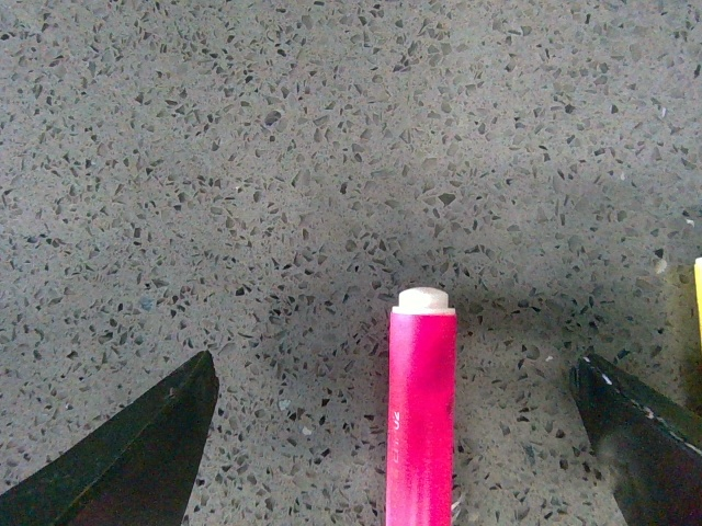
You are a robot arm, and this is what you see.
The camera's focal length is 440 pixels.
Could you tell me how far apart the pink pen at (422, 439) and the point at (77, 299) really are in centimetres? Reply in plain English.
About 10.2 cm apart.
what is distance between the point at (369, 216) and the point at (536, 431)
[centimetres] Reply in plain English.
My estimate is 6.7 cm.
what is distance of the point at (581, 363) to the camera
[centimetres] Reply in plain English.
9.9 cm or so.
